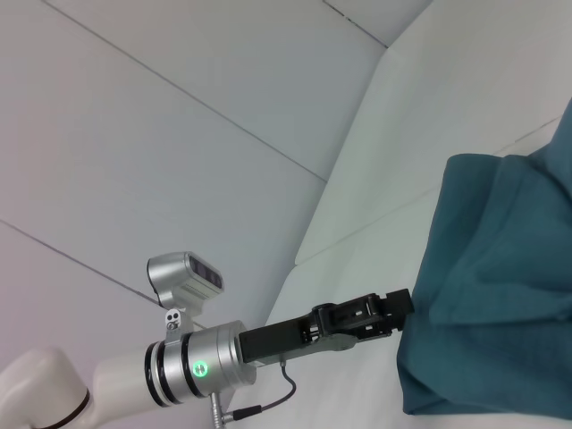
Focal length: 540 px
Depth-wise, of the surface at (x=479, y=306) and the surface at (x=299, y=252), the nearer is the surface at (x=479, y=306).
The distance between the lens and the shirt at pixel (x=501, y=285) is 43.3 cm.
The camera sees the surface at (x=120, y=48) at a depth of 104.2 cm.
The surface at (x=37, y=302) has a depth from the camera of 91.0 cm.
The surface at (x=63, y=382) has a depth from the camera of 48.9 cm.
